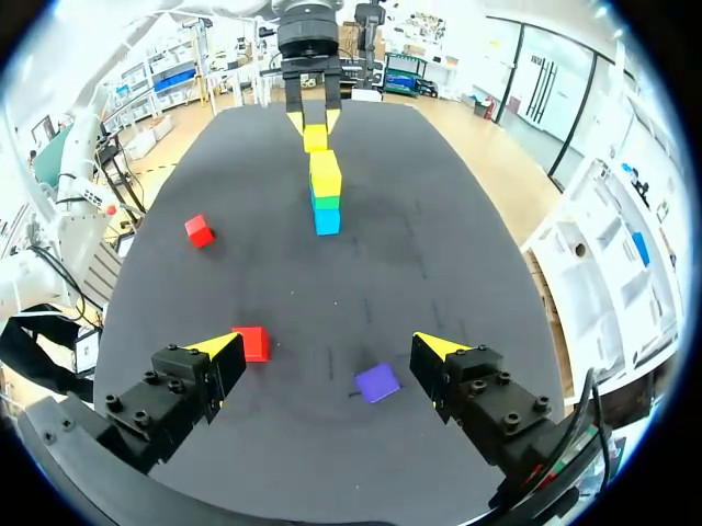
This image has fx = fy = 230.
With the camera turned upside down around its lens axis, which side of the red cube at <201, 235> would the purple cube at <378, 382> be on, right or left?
left

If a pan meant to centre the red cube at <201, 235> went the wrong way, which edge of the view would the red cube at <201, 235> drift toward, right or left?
left

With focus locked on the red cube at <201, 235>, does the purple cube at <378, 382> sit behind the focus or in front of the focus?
in front of the focus

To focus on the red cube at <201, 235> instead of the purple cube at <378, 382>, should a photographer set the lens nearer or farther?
farther

